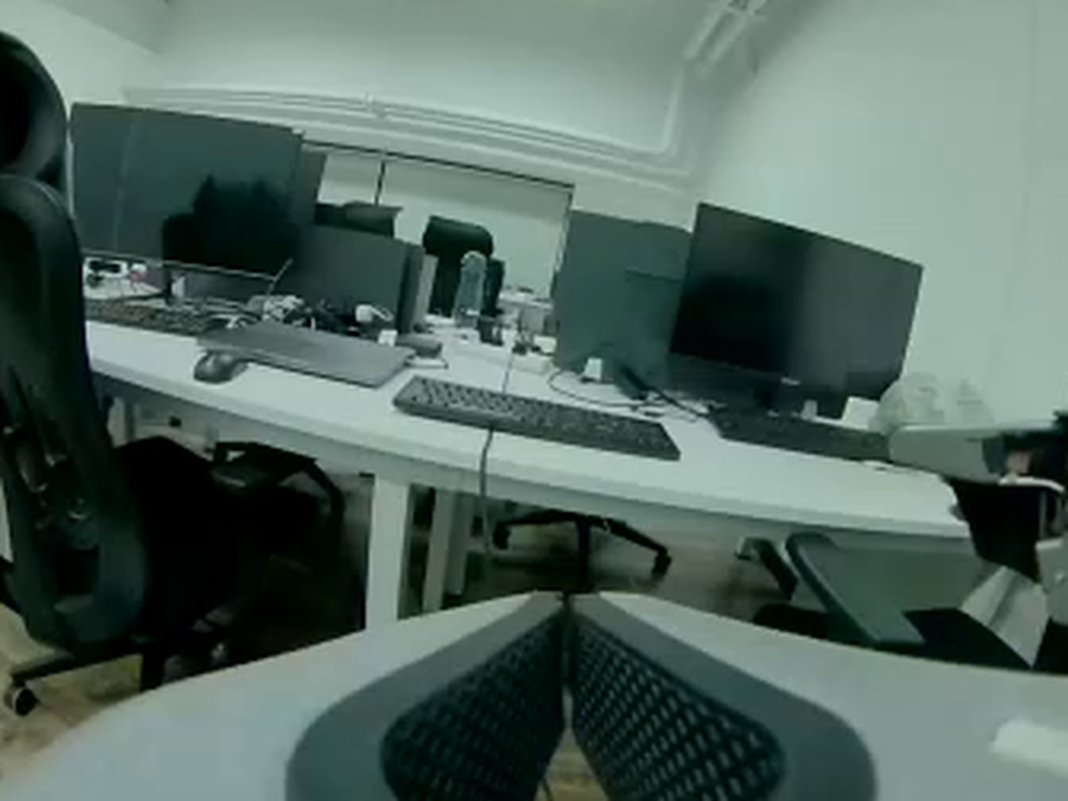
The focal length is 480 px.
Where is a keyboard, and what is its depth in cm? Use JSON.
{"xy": [535, 421], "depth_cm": 71.5}
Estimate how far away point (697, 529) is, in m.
0.631
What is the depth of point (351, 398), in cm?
69.2
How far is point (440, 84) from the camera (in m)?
3.429
